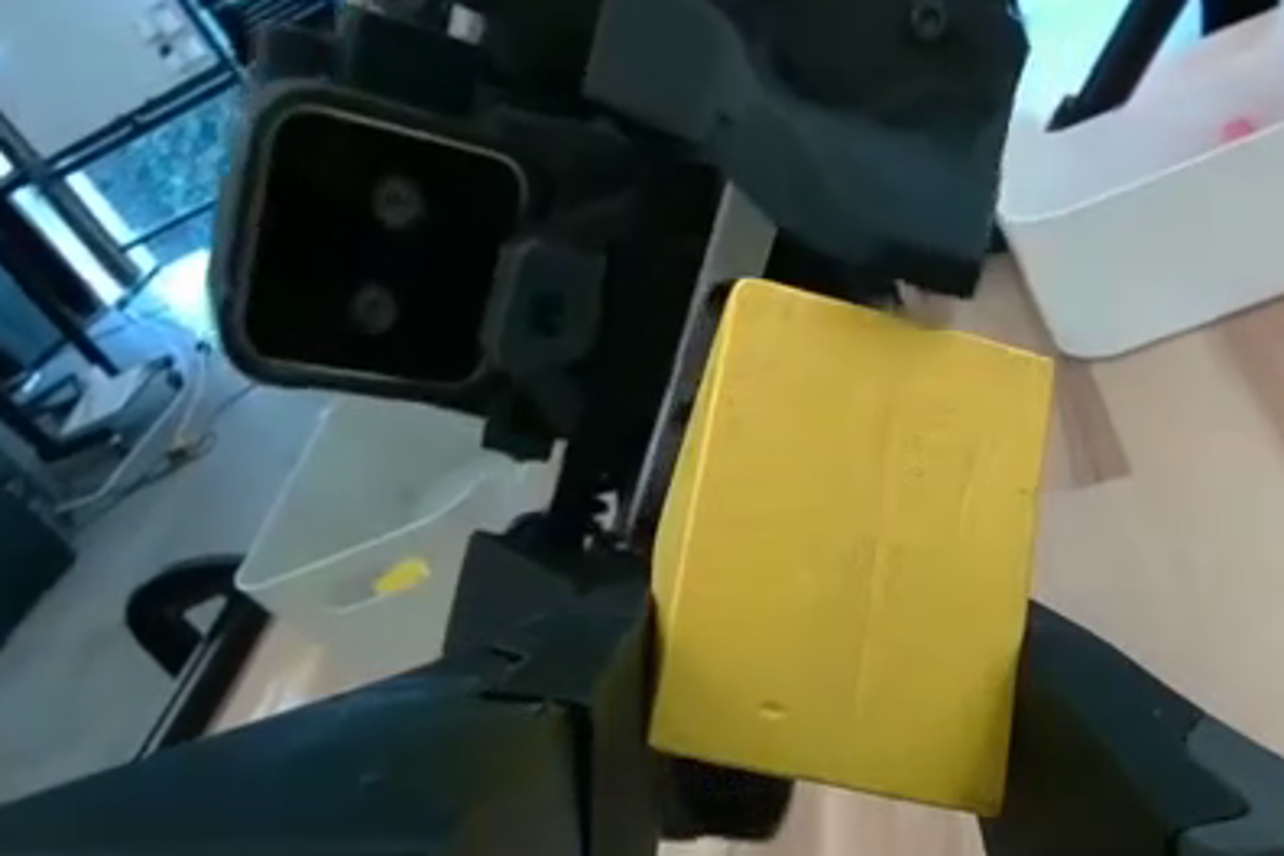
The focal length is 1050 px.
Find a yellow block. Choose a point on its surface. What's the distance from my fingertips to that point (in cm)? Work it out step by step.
Where the fingertips would meet: at (805, 642), depth ~ 11.0 cm
Yellow block: at (844, 546), depth ~ 9.8 cm
Ahead = object depth - fingertip depth = 9.8 - 11.0 = -1.2 cm
Right of the fingertips ~ 0.3 cm
Down from the fingertips ~ -1.1 cm
Distance = sqrt(ahead**2 + right**2 + down**2) = sqrt((-1.2)**2 + 0.3**2 + (-1.1)**2) = 1.7 cm
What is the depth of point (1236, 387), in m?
0.433
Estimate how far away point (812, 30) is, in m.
0.144
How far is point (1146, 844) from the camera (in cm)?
6.4
